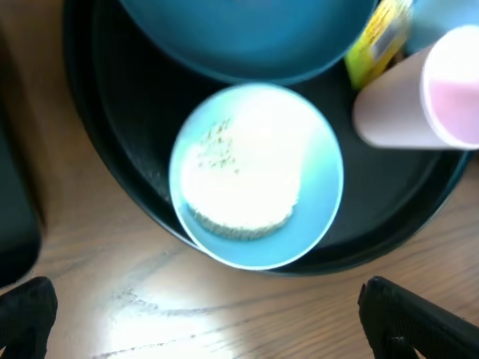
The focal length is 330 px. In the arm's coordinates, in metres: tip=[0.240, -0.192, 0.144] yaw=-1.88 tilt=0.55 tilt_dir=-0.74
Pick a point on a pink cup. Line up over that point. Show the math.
Pink cup: pixel (441, 104)
Going straight down, the gripper lands at: (157, 232)
Error right in the image ≈ 0.169 m
Error up in the image ≈ 0.089 m
Image right, in the arm's axes = (cos(yaw), sin(yaw)) = (cos(-1.88), sin(-1.88)) = (-0.304, -0.953)
Image up, in the arm's axes = (-sin(yaw), cos(yaw)) = (0.953, -0.304)
Move = error right × image right + error up × image up = 0.169 × (-0.304, -0.953) + 0.089 × (0.953, -0.304) = (0.033, -0.188) m
Target = tip + move = (0.240, -0.192) + (0.033, -0.188) = (0.273, -0.380) m
Distance to move = √(0.033² + (-0.188)²) = 0.191 m
Lined up before moving (within 0.02 m)? 0.191 ≥ 0.02, so no
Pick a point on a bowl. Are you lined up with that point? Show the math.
Bowl: pixel (263, 253)
Going straight down, the gripper lands at: (157, 232)
Error right in the image ≈ 0.070 m
Error up in the image ≈ -0.011 m
Image right, in the arm's axes = (cos(yaw), sin(yaw)) = (cos(-1.88), sin(-1.88)) = (-0.304, -0.953)
Image up, in the arm's axes = (-sin(yaw), cos(yaw)) = (0.953, -0.304)
Move = error right × image right + error up × image up = 0.070 × (-0.304, -0.953) + (-0.011) × (0.953, -0.304) = (-0.032, -0.063) m
Target = tip + move = (0.240, -0.192) + (-0.032, -0.063) = (0.208, -0.255) m
Distance to move = √((-0.032)² + (-0.063)²) = 0.071 m
Lined up (within 0.02 m)? 0.071 ≥ 0.02, so no
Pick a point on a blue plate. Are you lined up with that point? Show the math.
Blue plate: pixel (243, 40)
Going straight down, the gripper lands at: (157, 232)
Error right in the image ≈ 0.062 m
Error up in the image ≈ 0.149 m
Image right, in the arm's axes = (cos(yaw), sin(yaw)) = (cos(-1.88), sin(-1.88)) = (-0.304, -0.953)
Image up, in the arm's axes = (-sin(yaw), cos(yaw)) = (0.953, -0.304)
Move = error right × image right + error up × image up = 0.062 × (-0.304, -0.953) + 0.149 × (0.953, -0.304) = (0.123, -0.104) m
Target = tip + move = (0.240, -0.192) + (0.123, -0.104) = (0.363, -0.296) m
Distance to move = √(0.123² + (-0.104)²) = 0.161 m
Lined up (within 0.02 m)? 0.161 ≥ 0.02, so no
